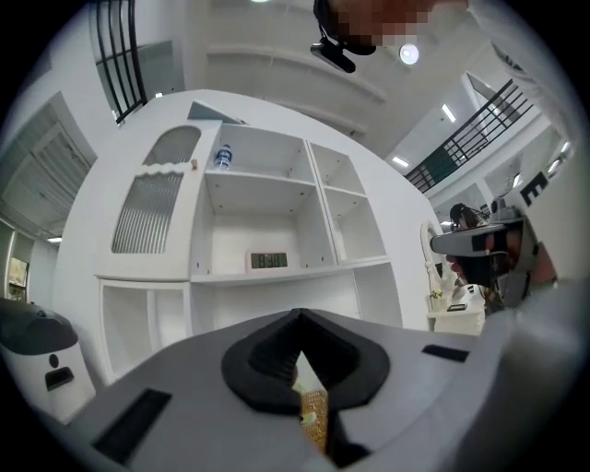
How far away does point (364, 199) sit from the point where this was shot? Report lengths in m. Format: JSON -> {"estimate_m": 0.617}
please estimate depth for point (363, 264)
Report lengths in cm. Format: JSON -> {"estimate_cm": 45.0}
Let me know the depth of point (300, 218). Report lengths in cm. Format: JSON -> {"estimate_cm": 63.4}
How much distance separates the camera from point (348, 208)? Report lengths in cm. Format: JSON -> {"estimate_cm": 69.1}
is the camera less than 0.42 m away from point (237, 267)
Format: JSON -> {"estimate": false}
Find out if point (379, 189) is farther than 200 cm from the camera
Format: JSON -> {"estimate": false}
